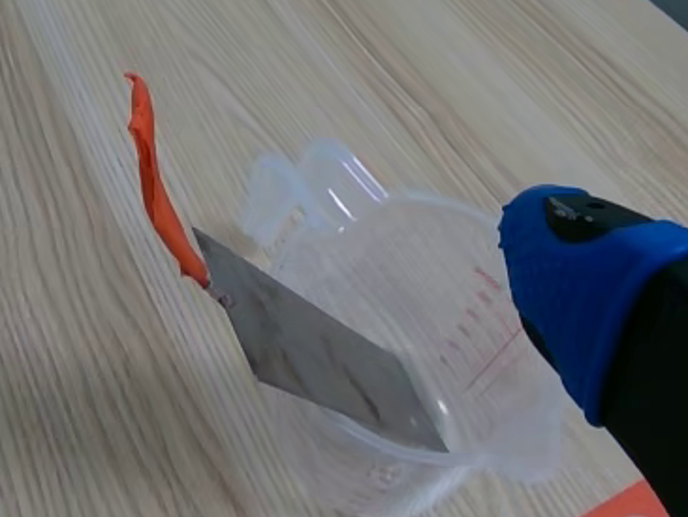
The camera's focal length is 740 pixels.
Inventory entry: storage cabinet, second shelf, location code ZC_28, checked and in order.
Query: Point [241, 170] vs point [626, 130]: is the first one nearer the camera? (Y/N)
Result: Y
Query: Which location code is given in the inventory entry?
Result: The location code given is ZC_28.
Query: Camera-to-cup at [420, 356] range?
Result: The cup at [420, 356] sits 29.3 cm from the camera.
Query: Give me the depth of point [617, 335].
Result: Point [617, 335] sits 9.5 cm from the camera.
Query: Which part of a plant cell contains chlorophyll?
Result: Chlorophyll is contained in the chloroplasts.
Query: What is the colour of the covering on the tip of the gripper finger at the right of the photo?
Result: Blue, with some black
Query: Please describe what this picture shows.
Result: A flat metal blade with an orange handle rests in a clear plastic measuring jug on a wood-grain surface, with a blue and black gripper finger at the right.
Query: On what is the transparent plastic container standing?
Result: The transparent container is standing on a surface with a wood-grain pattern.
